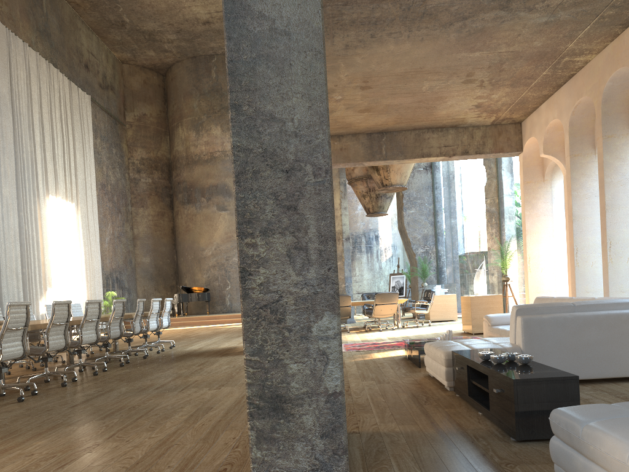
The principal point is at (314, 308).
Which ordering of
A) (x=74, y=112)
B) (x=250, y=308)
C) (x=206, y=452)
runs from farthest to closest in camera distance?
(x=74, y=112), (x=206, y=452), (x=250, y=308)

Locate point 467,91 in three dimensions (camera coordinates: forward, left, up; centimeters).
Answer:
(817, -231, 329)

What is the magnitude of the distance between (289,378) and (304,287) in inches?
16.4

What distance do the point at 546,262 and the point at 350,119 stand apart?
4.47 metres

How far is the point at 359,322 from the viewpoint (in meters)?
16.3

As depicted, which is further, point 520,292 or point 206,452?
point 520,292

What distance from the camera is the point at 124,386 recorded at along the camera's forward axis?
616 cm

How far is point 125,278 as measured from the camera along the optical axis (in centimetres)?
2272

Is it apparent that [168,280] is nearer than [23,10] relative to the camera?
No

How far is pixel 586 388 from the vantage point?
454cm

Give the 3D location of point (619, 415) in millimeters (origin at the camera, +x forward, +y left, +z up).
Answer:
(2137, -1207, -422)

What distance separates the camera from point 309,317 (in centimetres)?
242

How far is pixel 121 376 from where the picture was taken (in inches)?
277

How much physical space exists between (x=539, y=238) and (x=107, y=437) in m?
8.67

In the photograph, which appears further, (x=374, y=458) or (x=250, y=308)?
(x=374, y=458)

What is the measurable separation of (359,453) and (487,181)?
12.8 meters

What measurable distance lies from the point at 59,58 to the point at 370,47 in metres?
15.6

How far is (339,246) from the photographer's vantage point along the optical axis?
16.2 m

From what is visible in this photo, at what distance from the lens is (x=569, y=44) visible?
22.1ft

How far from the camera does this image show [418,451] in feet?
9.98

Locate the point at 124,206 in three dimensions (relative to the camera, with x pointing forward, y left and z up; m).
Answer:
(23.05, 8.12, 4.39)

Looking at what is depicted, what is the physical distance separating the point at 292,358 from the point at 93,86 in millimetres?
21795

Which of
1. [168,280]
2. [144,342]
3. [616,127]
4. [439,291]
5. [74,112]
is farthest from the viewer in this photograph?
[439,291]
